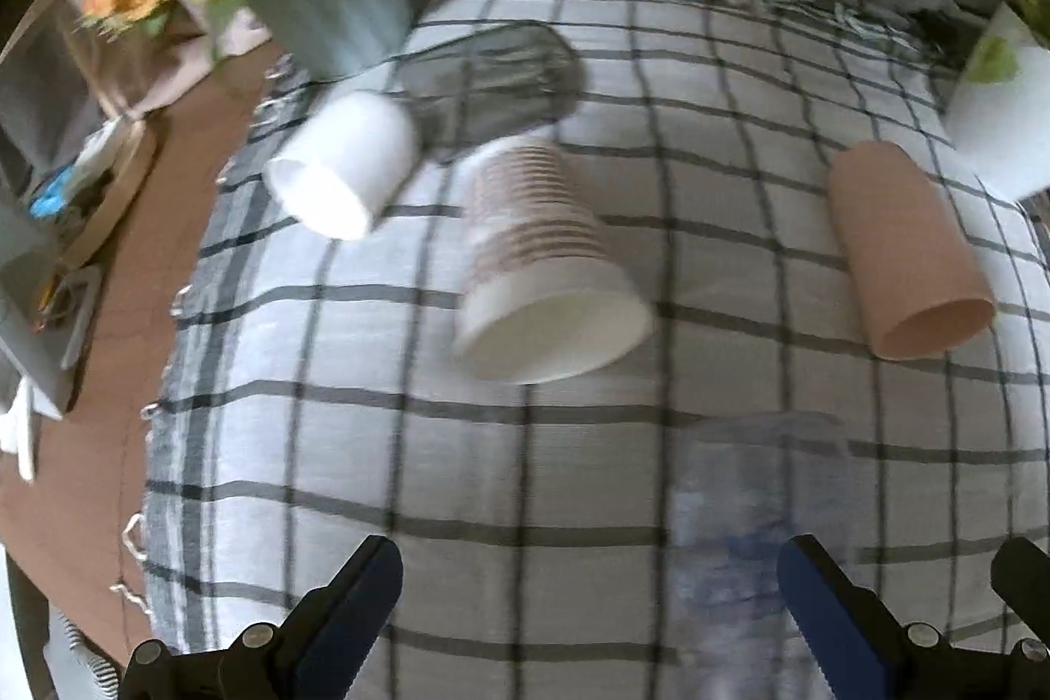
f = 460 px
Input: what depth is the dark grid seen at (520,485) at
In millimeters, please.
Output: 195 millimeters.
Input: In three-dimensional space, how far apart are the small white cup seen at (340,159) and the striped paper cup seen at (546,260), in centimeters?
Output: 12.3 centimeters.
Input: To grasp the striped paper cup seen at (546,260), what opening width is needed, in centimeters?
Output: 5.8 centimeters.
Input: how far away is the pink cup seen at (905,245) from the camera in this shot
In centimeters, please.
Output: 16.4 centimeters.
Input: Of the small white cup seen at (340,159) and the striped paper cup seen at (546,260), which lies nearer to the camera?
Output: The striped paper cup.
